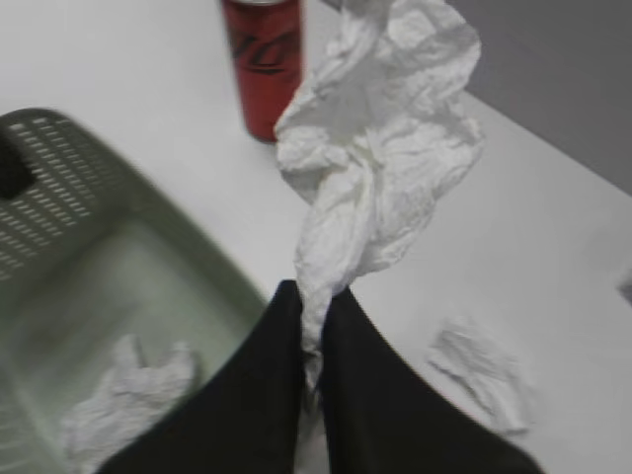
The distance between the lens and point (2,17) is 50 centimetres.
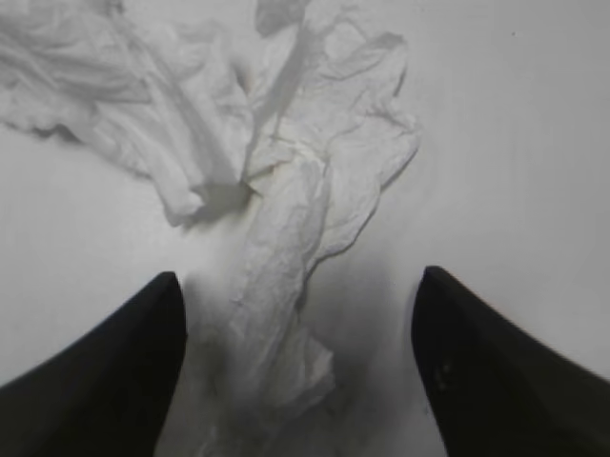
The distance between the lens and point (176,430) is 12 centimetres.
